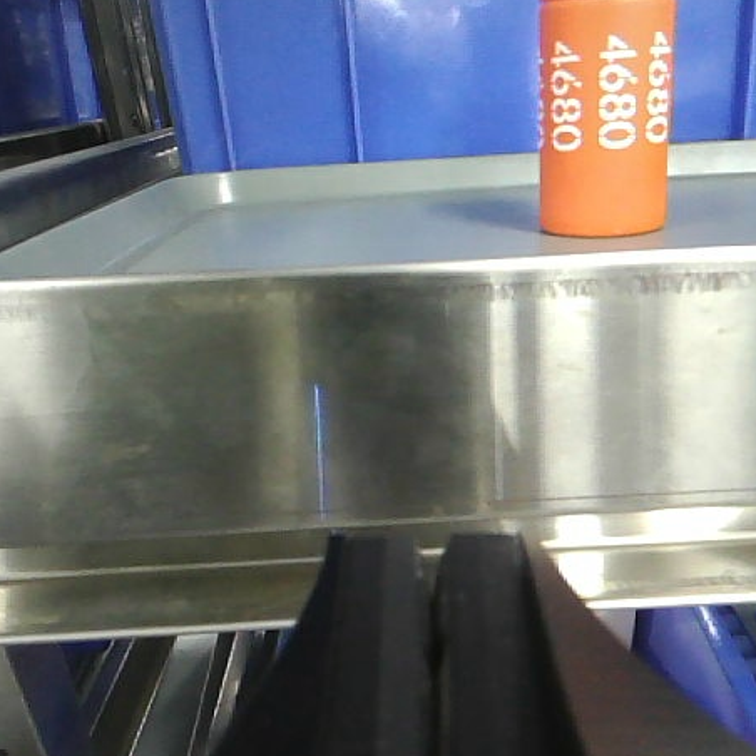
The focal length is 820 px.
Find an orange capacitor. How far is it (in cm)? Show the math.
Location: (606, 112)
Edge pixels: (542, 114), (671, 114)
Size in pixels = 671 - 542 = 129 px
Actual size: about 4.4 cm
Depth = focal length * actual size / size in pixels = 820 * 4.4 / 129 = 28.0 cm
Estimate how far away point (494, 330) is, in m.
0.205
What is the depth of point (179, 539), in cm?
22.6
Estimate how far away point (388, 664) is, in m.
0.083
